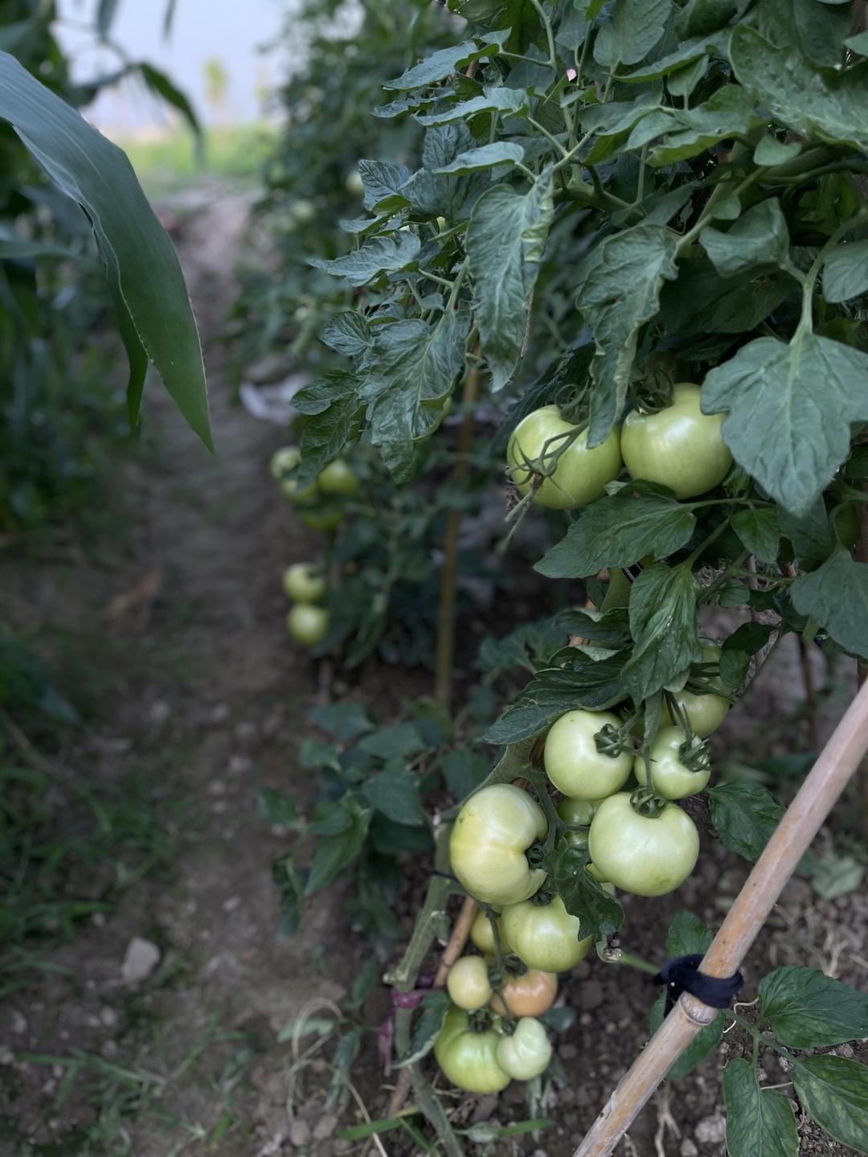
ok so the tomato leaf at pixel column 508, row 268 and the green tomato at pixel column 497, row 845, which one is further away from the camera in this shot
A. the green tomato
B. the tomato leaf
A.
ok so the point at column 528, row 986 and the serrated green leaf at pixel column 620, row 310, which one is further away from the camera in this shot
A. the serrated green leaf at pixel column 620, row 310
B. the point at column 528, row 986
B.
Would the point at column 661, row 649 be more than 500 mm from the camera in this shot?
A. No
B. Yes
B.
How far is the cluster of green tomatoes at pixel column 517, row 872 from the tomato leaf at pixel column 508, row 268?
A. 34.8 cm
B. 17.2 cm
A.
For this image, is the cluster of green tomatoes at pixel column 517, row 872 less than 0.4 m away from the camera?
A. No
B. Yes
A.
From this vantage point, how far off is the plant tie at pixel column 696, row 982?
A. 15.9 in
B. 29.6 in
B.
